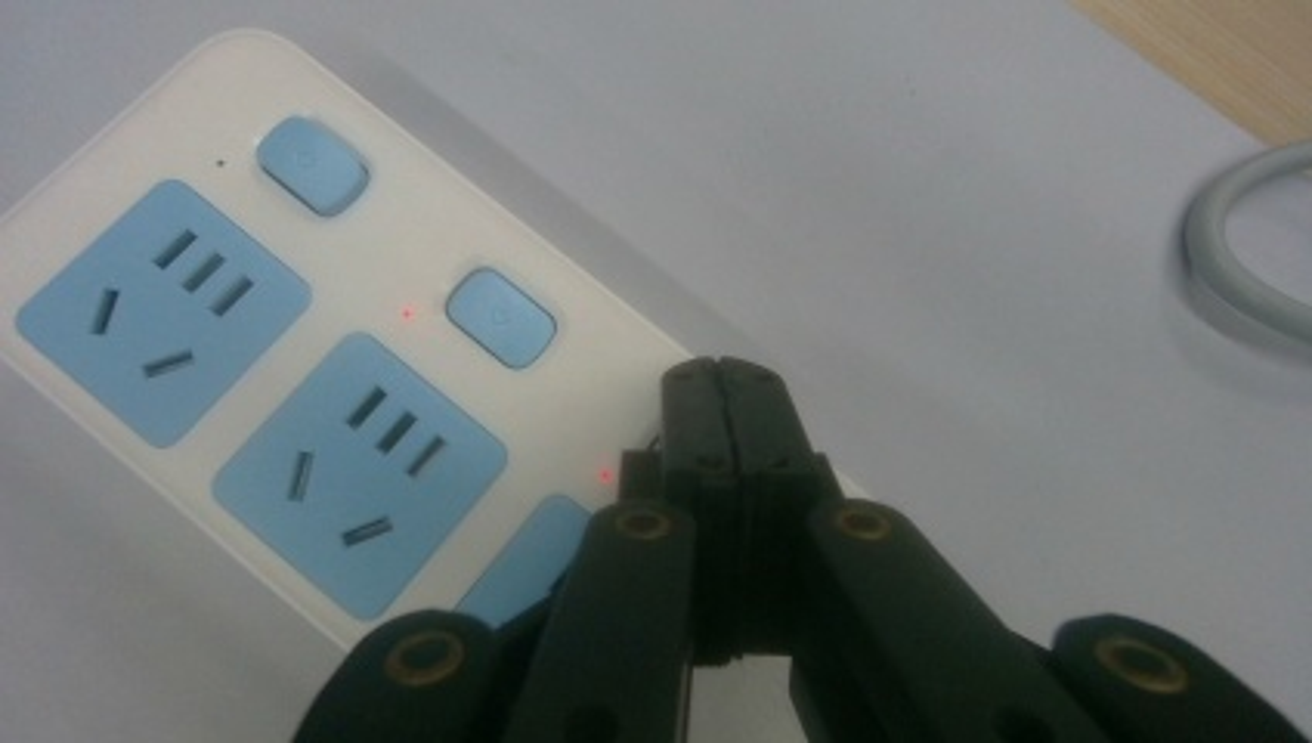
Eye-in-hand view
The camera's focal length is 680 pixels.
(1) I want to know how far the power strip is from the camera. Use centimetres. Digits only.
Solution: 11.0
(2) Estimate the distance that separates the blue button at column 310, row 162 and the power strip at column 307, row 329. Use centimetres. Digits only.
Solution: 3.0
(3) Planning a pinch grasp on the blue button at column 310, row 162: how wide is it, in centimetres? Digits only.
Solution: 1.2
